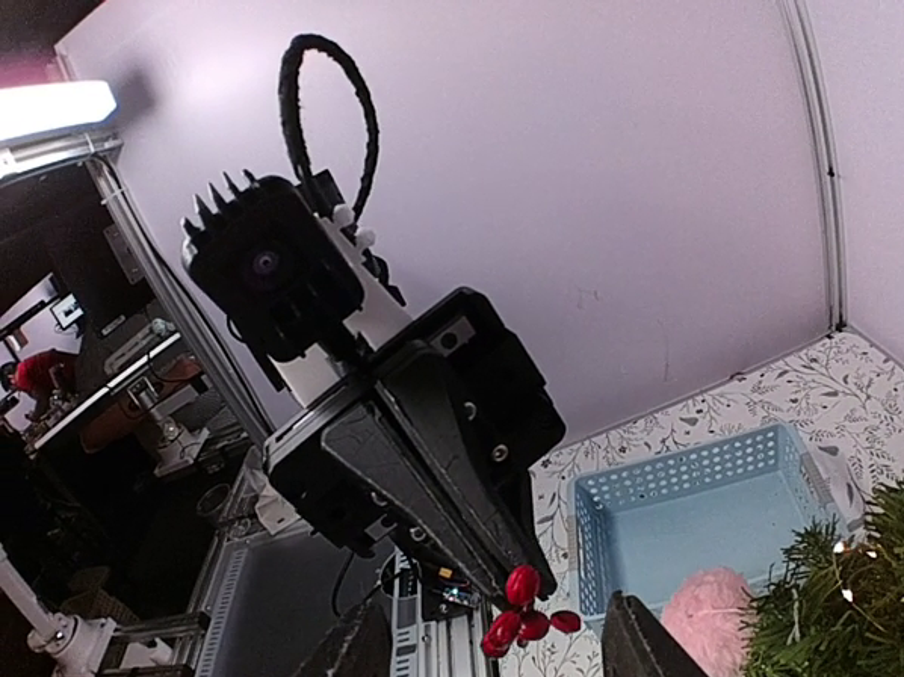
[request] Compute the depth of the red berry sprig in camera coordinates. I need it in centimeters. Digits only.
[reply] 11.3
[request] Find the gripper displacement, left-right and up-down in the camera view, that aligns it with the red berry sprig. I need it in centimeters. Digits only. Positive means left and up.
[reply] (-0.7, -1.9)
